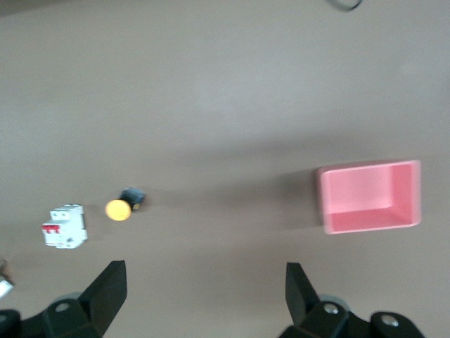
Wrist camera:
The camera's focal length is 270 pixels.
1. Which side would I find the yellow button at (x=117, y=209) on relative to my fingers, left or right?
left
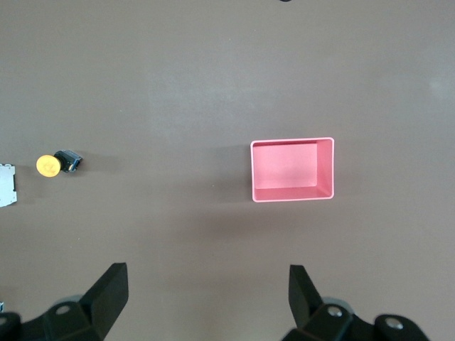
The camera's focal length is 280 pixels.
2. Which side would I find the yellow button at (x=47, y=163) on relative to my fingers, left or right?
left
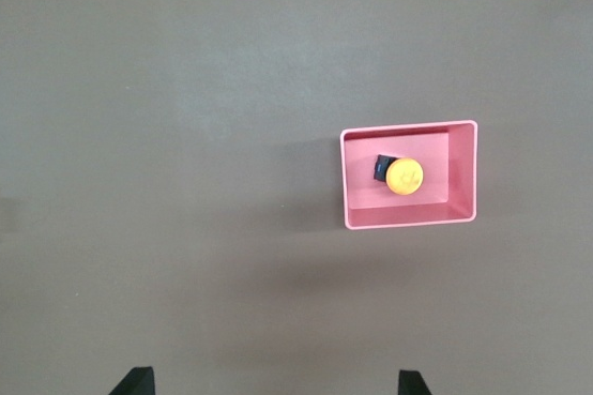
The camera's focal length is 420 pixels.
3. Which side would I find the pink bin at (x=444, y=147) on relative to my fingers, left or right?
right
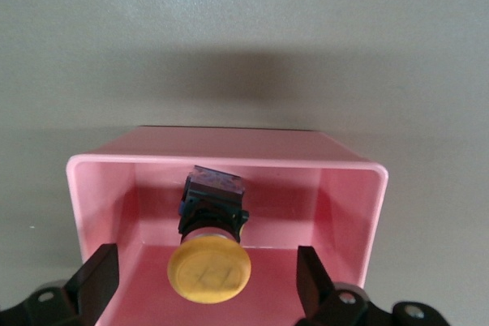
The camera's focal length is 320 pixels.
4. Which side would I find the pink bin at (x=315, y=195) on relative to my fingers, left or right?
right
